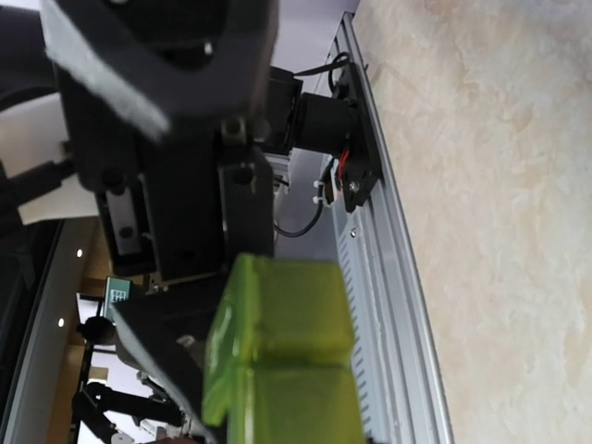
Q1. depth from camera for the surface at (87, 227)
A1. roughly 513.8cm

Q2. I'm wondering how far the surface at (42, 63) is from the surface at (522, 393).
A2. roughly 28.0cm

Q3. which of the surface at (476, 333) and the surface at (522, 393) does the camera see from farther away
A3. the surface at (476, 333)

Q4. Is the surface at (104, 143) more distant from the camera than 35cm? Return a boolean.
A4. false

